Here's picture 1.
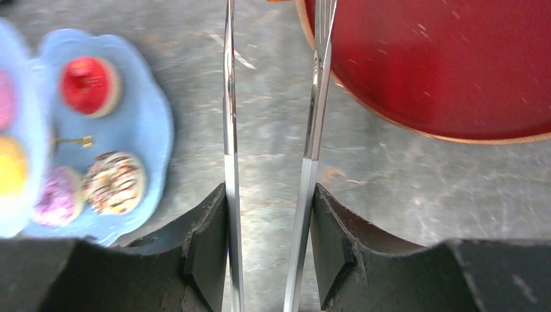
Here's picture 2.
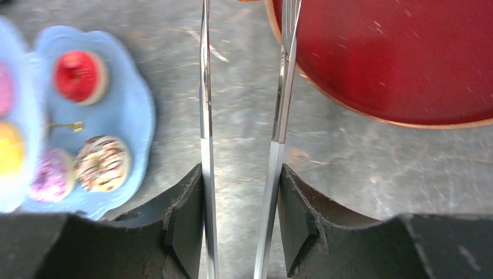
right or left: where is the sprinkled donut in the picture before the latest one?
left
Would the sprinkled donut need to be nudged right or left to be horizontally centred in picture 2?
right
